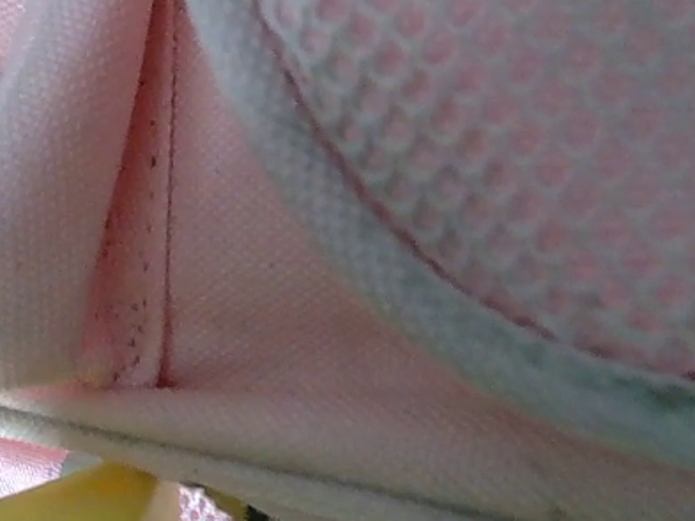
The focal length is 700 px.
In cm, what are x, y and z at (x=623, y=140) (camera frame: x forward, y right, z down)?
(6.4, 2.4, -1.1)

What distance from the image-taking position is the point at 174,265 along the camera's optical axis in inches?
3.36

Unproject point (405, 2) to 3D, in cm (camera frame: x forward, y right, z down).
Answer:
(6.4, 0.5, -2.4)

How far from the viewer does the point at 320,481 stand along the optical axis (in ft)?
0.238

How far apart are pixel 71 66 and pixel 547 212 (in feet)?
0.171

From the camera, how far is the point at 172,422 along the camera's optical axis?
0.255ft

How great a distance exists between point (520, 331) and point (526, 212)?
0.037 ft

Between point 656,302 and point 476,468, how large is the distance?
0.90 inches

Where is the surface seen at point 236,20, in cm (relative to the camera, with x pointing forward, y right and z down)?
(6.5, -1.1, -2.3)

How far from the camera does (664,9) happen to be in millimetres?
60

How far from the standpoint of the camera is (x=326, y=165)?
0.067m

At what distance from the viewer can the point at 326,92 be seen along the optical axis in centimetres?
6.5

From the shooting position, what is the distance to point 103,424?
0.080 m

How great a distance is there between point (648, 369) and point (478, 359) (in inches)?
0.58

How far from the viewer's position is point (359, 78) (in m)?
0.065

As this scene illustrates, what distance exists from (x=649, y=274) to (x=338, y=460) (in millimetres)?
34

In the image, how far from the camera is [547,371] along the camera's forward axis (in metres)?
0.067
